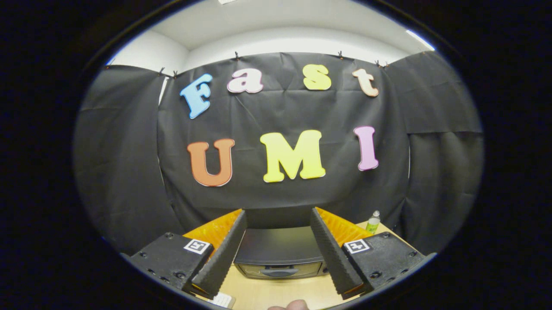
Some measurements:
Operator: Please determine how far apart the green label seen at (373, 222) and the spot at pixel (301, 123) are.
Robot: Somewhere around 69.2 centimeters.
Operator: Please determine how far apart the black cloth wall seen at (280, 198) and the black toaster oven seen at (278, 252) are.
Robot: Somewhere around 39.0 centimeters.
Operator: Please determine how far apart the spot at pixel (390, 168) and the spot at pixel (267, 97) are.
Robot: Somewhere around 96.1 centimeters.
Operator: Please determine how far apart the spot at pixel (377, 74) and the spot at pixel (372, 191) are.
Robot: Somewhere around 108.8 centimeters.
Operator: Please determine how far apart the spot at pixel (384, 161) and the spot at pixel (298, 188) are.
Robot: Somewhere around 61.8 centimeters.
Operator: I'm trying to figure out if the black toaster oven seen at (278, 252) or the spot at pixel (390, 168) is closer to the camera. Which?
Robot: Looks like the black toaster oven seen at (278, 252).
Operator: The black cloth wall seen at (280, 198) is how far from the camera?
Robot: Maybe 71.1 centimeters.
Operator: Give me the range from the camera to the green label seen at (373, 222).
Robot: It's roughly 43.5 centimeters from the lens.
